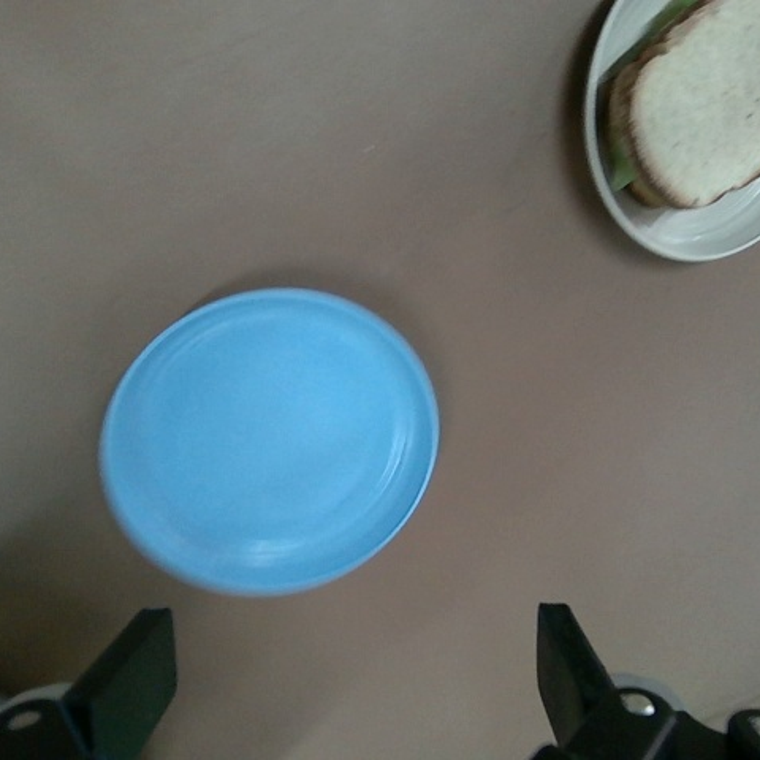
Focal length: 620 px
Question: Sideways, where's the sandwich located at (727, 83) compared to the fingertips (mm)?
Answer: Measured sideways from the fingers, the position of the sandwich located at (727, 83) is 201 mm to the right.

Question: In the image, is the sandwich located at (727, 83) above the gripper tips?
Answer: Yes.

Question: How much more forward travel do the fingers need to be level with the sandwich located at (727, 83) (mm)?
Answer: Depth-wise, along the approach, the sandwich located at (727, 83) lies in front of the fingers by 210 mm.

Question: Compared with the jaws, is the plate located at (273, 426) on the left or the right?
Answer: Relative to my fingers, the plate located at (273, 426) is on my left.

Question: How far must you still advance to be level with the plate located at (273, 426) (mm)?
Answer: The along-axis distance from the fingertips to the plate located at (273, 426) works out to 221 mm.

